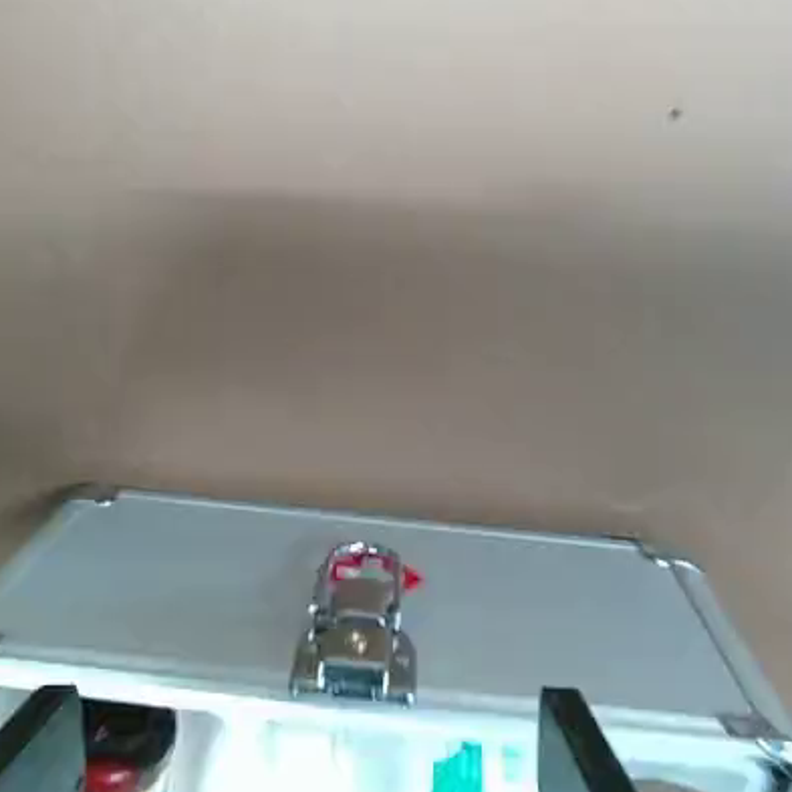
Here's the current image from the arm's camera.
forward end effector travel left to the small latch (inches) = 2.2
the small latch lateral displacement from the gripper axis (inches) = right 0.3
